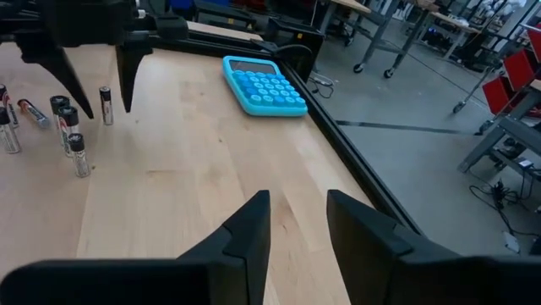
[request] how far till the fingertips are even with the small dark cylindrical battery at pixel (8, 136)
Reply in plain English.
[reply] Approximately 5.0in.
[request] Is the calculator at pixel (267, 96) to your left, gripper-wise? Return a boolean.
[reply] True
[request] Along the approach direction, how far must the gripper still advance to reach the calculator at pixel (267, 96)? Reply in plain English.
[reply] 12.4in or so.
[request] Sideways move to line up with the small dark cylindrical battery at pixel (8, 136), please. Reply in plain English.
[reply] Best guess: 9.3in to the left.
